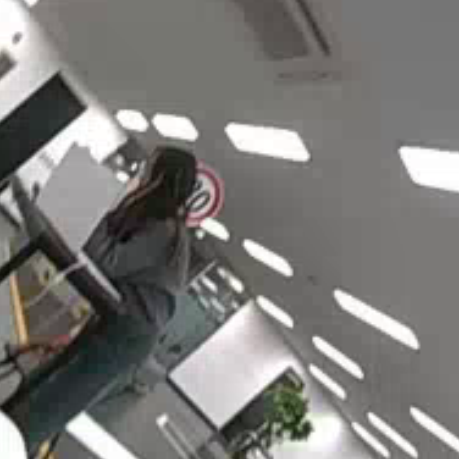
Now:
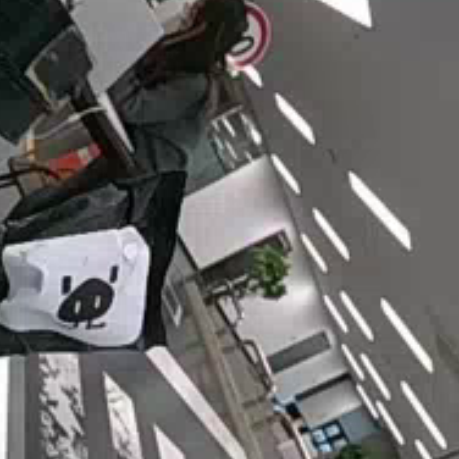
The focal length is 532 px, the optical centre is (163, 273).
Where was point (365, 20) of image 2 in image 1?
[303, 157]
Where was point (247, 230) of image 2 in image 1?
[255, 377]
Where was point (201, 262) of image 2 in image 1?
[218, 421]
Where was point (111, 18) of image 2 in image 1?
[75, 187]
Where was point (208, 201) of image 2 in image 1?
[209, 358]
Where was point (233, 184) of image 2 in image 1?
[227, 335]
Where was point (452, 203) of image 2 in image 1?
[441, 292]
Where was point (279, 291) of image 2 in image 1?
[305, 429]
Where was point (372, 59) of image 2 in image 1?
[319, 187]
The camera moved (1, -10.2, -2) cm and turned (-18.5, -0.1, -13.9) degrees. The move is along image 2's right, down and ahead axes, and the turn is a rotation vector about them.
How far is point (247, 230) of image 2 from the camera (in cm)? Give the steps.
In image 1: (255, 377)
Lens distortion: small
Corrected for the turn = (255, 377) rotated by (18.5, 0.1, 13.9) degrees = (248, 224)
Parallax in y = 224 - 230 = -6 px, too small to triangulate
Estimated depth: about 770.4 cm
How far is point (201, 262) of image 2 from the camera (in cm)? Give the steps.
In image 1: (218, 421)
Lens distortion: small
Corrected for the turn = (218, 421) rotated by (18.5, 0.1, 13.9) degrees = (201, 256)
Parallax in y = 256 - 262 = -6 px, too small to triangulate
Estimated depth: about 777.2 cm
